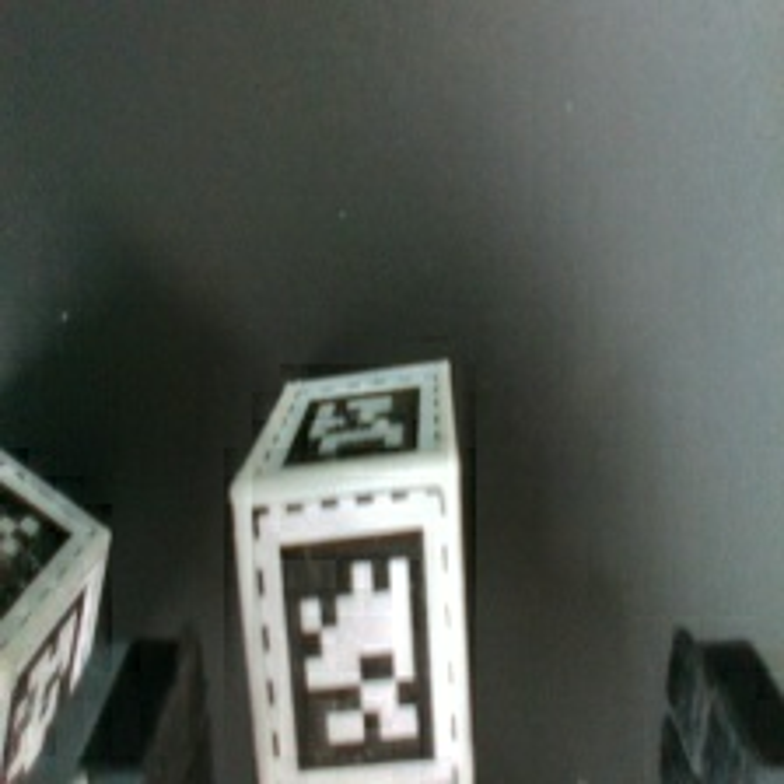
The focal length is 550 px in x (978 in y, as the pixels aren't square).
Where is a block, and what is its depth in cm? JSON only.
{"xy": [348, 502], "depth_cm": 7.4}
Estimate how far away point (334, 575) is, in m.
0.076
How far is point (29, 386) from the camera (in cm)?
10.6
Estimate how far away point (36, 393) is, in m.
0.106
